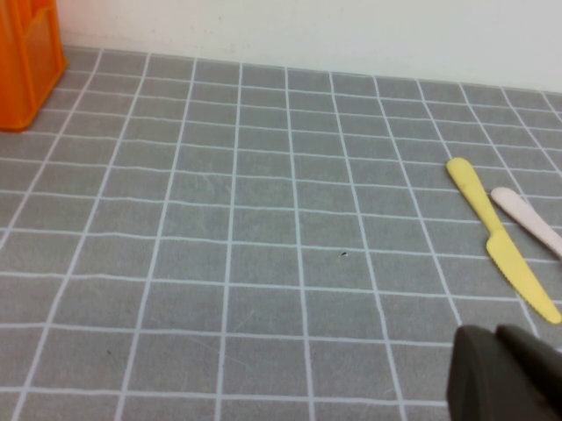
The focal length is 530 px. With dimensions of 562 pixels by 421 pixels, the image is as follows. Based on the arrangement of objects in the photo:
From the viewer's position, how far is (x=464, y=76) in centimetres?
58.2

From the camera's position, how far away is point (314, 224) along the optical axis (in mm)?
399

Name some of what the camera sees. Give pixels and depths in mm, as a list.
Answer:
- yellow knife [500,238]: 407 mm

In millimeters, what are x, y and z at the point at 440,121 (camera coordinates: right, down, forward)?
(157, -98, 523)

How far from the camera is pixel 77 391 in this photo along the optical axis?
0.920 feet

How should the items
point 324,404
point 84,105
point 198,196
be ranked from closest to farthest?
point 324,404, point 198,196, point 84,105

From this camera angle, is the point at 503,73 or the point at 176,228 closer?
the point at 176,228

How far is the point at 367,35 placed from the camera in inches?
21.71

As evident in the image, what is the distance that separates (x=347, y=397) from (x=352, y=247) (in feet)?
0.39

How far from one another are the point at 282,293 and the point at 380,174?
0.532 ft

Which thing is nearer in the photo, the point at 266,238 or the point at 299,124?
the point at 266,238

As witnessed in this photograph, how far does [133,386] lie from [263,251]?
5.02 inches

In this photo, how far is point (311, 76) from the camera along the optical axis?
56.4 cm

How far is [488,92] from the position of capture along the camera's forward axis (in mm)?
571

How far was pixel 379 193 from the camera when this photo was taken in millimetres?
435

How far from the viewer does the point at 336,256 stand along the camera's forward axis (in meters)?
0.38

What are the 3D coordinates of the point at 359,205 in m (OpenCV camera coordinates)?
(0.064, -0.013, 0.421)

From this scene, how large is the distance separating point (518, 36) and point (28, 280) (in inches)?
20.07
